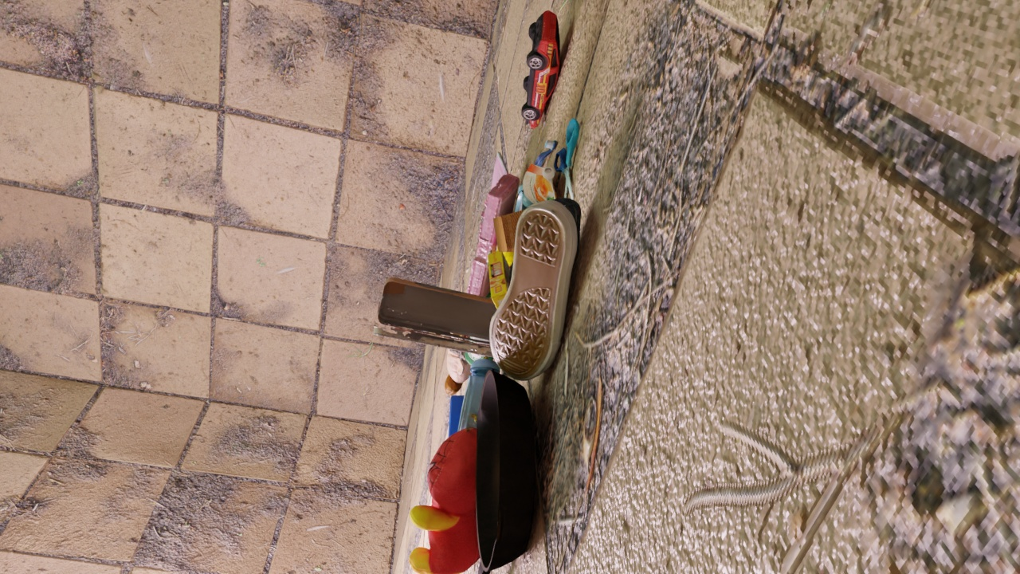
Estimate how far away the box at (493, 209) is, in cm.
132.8
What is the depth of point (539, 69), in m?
1.158
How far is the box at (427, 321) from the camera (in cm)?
113.4
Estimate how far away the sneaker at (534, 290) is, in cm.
83.7
